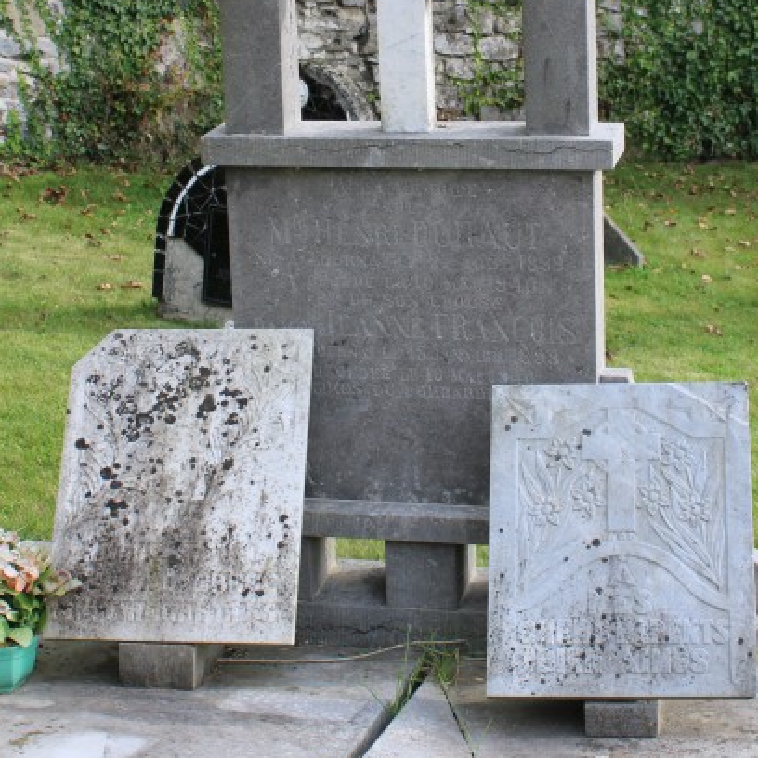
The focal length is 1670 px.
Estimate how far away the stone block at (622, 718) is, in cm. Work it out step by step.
Edges: (583, 718), (660, 718)
Actual span ≈ 18.2 cm
Span in pixels = 660 - 583 = 77 px
Distance from the camera = focal length × actual span / span in pixels = 1670 × 18.2 / 77 = 394.7 cm
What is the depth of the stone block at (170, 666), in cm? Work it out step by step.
Edges: (116, 647), (223, 650)
Actual span ≈ 27.5 cm
Span in pixels = √((223 - 116)² + (650 - 647)²) = 107 px
Distance from the camera = focal length × actual span / span in pixels = 1670 × 27.5 / 107 = 429.2 cm
